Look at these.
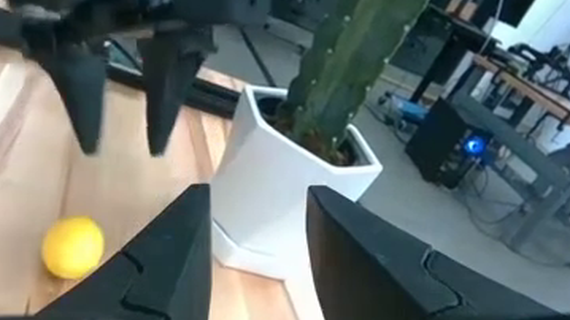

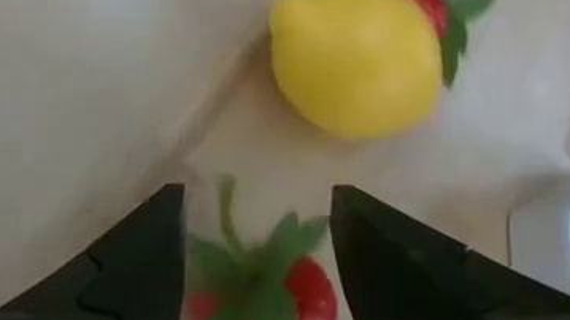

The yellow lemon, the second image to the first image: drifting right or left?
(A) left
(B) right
A
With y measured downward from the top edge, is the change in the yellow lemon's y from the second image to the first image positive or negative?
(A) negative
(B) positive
B
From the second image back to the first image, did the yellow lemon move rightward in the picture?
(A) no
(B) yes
A
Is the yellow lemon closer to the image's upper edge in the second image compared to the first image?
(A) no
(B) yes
B
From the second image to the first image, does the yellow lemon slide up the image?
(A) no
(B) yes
A
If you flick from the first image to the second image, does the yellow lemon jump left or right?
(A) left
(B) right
B
